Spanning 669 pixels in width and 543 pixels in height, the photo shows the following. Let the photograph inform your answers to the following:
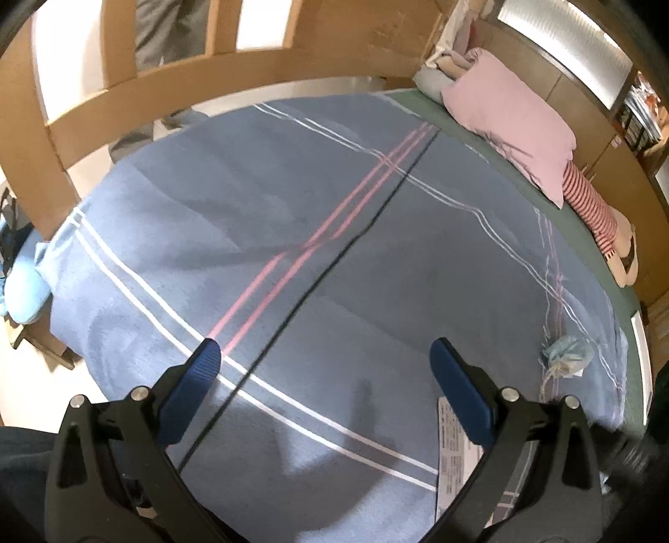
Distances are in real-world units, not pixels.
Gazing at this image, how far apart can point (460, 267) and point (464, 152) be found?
0.33m

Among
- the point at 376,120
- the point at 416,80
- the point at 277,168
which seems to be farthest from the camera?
the point at 416,80

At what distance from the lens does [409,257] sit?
0.769ft

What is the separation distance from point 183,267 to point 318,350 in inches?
4.54

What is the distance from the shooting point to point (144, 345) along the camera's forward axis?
0.448 feet

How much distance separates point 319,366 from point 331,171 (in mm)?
208

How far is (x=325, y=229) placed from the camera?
228 mm

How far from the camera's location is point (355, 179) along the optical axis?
0.912ft

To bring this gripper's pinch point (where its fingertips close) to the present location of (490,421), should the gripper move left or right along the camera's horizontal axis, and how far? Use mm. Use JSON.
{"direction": "right", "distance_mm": 51}

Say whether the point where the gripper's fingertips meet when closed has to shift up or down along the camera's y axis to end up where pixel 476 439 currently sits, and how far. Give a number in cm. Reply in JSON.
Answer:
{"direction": "down", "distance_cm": 2.1}

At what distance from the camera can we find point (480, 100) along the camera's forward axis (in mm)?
506

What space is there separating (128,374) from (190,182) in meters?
0.18

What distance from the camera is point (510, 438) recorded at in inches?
1.69

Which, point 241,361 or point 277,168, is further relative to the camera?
point 277,168

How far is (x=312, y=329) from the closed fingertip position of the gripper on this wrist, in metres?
0.05

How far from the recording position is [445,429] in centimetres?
15.5

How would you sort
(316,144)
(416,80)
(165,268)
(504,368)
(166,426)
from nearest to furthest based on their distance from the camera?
(166,426)
(165,268)
(504,368)
(316,144)
(416,80)

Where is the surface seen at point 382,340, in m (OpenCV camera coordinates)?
(0.044, 0.054, 0.185)

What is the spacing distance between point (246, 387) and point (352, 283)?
4.42 inches

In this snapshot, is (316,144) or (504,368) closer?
(504,368)

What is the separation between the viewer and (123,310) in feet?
0.46

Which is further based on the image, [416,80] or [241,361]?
[416,80]

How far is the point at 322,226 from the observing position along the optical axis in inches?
9.02

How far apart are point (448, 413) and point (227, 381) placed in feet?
0.55

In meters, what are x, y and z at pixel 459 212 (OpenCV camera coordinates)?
(0.179, -0.074, 0.301)

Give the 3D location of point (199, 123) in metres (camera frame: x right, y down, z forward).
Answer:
(-0.171, -0.199, 0.281)

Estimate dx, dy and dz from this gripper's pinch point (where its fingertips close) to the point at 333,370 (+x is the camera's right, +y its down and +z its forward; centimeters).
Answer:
(0.6, 3.4, 3.5)
